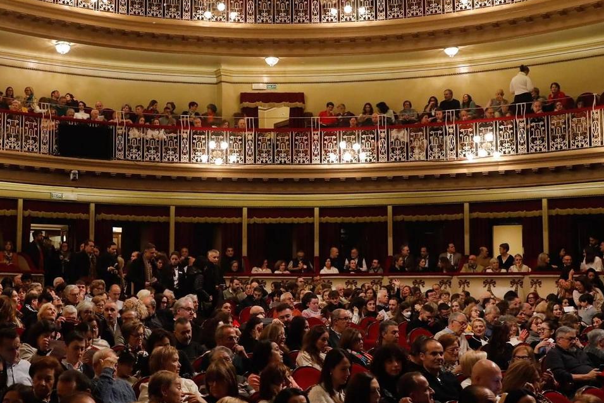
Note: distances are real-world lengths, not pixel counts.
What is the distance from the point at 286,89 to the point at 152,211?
462cm

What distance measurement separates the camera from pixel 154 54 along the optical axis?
20.5m

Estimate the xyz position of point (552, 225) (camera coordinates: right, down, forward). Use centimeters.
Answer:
(515, 51, 1941)

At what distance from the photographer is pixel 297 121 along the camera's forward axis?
2025 centimetres

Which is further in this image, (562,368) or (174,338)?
(174,338)

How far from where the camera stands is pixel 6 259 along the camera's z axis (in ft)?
50.9

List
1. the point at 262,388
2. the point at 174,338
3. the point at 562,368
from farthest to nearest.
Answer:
the point at 174,338 > the point at 562,368 > the point at 262,388

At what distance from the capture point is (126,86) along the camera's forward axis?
2100 centimetres

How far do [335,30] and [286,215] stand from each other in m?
4.31

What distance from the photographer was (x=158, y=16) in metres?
19.4

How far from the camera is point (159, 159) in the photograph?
18835 mm

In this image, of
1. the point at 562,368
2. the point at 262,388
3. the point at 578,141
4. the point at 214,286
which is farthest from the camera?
the point at 578,141

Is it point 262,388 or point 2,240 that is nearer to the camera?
point 262,388

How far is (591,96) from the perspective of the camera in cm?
1897

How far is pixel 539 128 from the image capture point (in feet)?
60.5

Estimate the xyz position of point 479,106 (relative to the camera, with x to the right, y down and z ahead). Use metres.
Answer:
(3.91, -2.12, 20.64)

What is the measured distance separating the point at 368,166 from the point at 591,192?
4.44 m

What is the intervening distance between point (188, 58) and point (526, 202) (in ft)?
27.2

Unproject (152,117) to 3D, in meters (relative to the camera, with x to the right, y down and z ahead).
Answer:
(-3.28, -1.83, 19.21)

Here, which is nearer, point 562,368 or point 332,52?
point 562,368

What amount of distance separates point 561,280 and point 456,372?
6.84 metres

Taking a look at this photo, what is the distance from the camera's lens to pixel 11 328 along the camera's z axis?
5995mm

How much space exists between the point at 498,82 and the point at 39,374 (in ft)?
58.2
